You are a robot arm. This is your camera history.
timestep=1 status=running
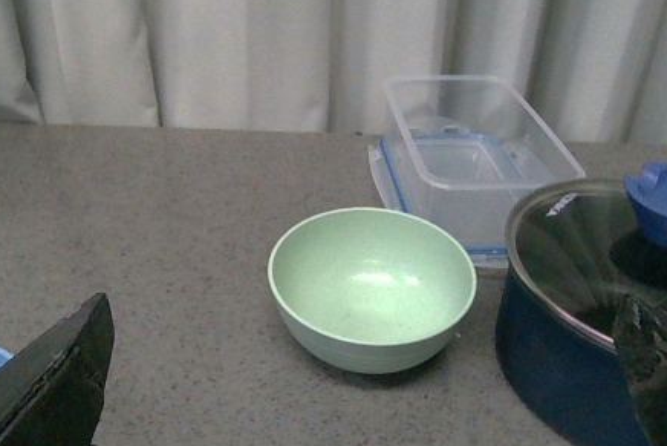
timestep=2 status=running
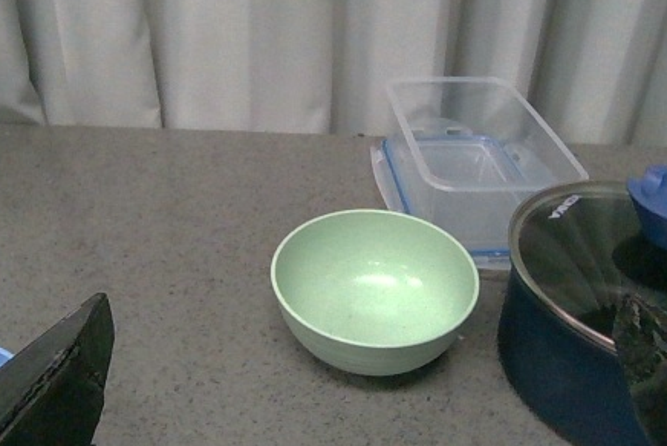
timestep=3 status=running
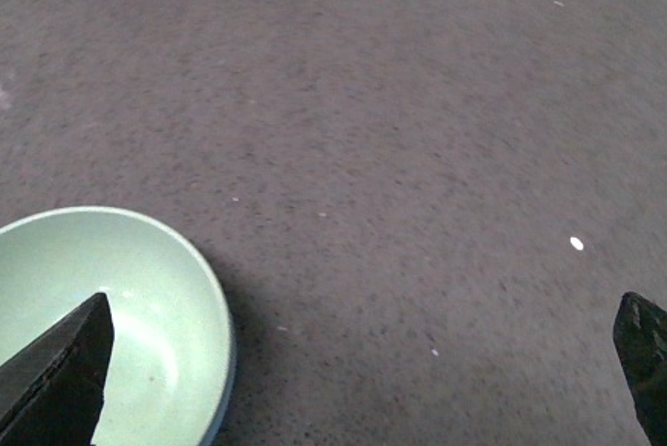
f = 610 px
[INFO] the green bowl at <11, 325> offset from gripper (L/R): Left by 14.7 centimetres.
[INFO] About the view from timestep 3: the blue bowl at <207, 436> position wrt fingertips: Left by 4.4 centimetres; down by 13.1 centimetres; forward by 7.3 centimetres.
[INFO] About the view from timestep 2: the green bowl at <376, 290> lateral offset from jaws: Right by 4.6 centimetres.
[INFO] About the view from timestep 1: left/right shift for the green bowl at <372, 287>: Right by 4.3 centimetres.
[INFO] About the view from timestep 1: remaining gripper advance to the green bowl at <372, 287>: 27.1 centimetres.
